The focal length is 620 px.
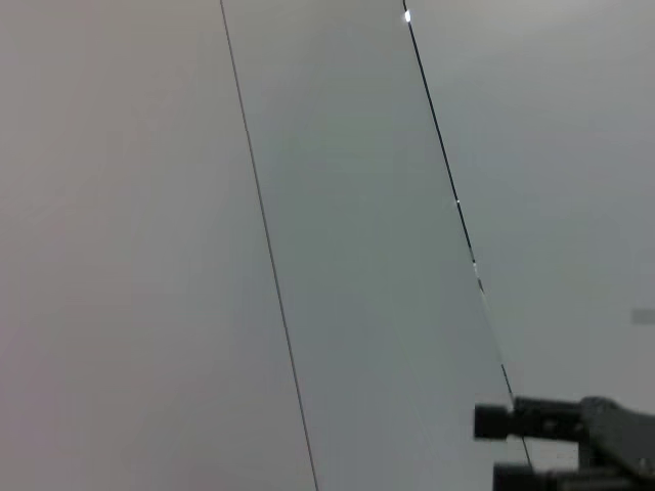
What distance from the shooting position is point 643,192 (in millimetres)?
752

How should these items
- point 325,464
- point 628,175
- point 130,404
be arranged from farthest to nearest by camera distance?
point 628,175
point 325,464
point 130,404

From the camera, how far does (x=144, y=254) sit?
529mm

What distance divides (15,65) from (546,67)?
22.66 inches

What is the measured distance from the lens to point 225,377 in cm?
54.8

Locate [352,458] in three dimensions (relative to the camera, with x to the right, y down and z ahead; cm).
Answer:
(3.2, 20.9, 62.1)

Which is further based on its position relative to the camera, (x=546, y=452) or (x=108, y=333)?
(x=546, y=452)

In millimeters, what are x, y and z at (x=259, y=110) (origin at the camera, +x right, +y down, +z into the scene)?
(-65, -146, 663)

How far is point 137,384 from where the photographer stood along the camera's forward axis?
0.49 m

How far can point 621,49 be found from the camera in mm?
738

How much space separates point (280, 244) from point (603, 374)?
0.44 m

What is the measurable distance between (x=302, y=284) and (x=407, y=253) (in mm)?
171

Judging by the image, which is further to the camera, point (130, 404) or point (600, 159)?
point (600, 159)

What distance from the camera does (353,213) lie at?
2.343ft

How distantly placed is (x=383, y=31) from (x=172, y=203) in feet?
1.20

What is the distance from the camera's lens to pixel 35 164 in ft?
1.61

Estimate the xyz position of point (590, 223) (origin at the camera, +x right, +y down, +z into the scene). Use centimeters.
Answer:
(32.9, -3.0, 77.0)

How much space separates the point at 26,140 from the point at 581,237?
2.040 ft

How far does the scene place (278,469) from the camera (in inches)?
22.03

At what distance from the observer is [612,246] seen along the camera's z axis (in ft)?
2.51

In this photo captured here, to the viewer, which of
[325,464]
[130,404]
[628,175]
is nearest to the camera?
[130,404]

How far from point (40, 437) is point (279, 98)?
16.27 inches

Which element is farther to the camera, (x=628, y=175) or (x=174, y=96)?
(x=628, y=175)
